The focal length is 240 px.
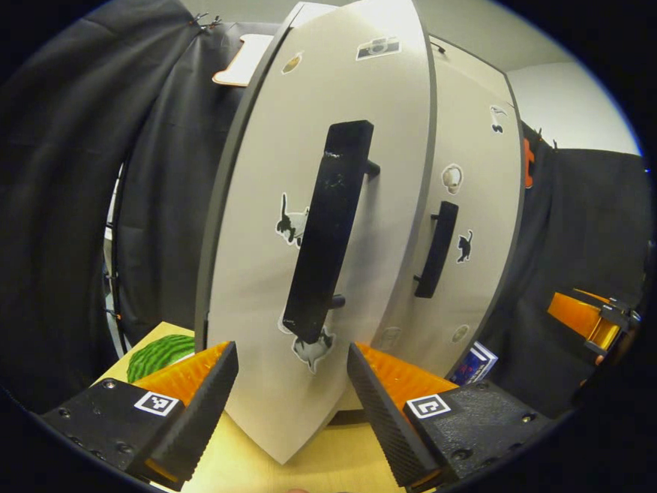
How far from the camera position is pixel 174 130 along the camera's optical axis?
55.6 cm

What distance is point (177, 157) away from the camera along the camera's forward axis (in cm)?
57.9

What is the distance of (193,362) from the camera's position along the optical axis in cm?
9.8

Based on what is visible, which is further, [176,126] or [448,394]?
[176,126]

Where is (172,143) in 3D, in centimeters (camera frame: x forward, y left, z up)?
(56.4, 47.2, 36.4)

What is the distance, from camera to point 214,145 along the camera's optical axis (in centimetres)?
61.6

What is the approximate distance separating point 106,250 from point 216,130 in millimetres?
573

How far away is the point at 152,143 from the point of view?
0.528m

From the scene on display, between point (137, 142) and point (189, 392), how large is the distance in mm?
814

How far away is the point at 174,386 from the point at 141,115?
2.721ft

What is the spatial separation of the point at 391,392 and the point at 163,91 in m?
0.961

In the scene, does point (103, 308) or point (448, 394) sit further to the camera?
point (103, 308)

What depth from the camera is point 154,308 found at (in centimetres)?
63.6

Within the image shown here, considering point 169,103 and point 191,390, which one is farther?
point 169,103

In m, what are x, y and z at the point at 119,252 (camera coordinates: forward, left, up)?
(0.550, 0.659, -0.028)

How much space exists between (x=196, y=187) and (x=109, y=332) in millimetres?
681

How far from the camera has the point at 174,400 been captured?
0.058 meters

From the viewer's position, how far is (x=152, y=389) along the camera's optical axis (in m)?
0.065

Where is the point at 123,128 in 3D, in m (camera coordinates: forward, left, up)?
(0.423, 0.586, 0.396)

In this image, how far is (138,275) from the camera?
59.2 centimetres

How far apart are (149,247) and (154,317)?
288mm
